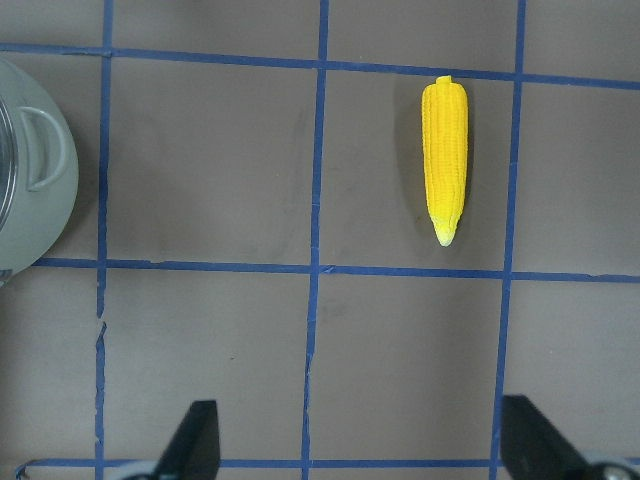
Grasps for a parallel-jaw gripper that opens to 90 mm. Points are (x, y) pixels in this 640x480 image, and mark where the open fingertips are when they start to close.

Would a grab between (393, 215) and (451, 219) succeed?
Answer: No

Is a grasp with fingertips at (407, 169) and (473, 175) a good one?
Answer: Yes

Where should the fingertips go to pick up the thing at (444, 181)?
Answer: [[412, 163], [469, 163]]

